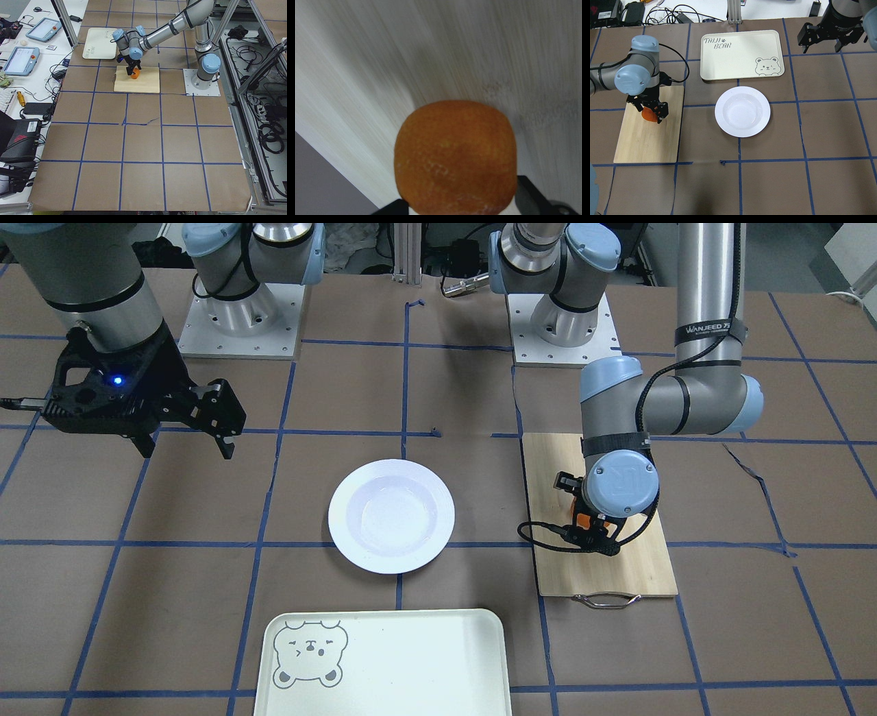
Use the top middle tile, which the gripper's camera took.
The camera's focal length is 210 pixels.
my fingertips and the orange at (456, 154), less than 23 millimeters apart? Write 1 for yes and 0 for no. 0
